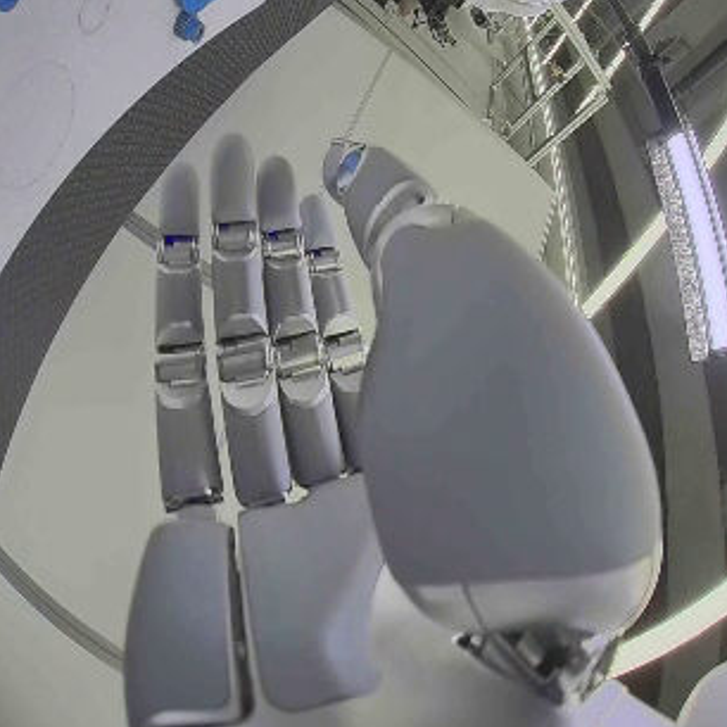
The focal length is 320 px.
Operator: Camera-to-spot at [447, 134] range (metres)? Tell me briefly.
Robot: 1.124 meters, roughly.
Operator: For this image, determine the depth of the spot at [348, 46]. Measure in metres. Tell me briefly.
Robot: 1.073 meters or so.
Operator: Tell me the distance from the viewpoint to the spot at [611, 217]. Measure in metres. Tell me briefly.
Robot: 2.012 meters.
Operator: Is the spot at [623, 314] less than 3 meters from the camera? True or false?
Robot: true
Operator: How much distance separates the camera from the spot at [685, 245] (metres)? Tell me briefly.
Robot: 0.396 meters.
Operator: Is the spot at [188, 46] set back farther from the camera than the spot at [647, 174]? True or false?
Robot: false
